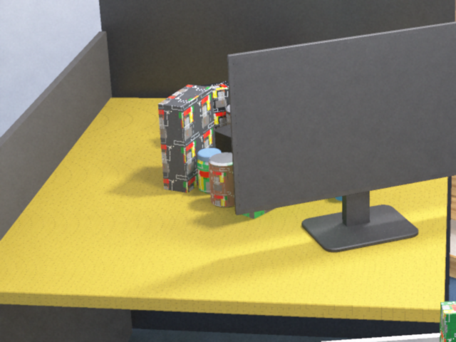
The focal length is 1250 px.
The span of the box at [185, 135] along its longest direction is 0.25 meters.
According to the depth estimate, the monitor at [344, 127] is 2.63 meters from the camera.
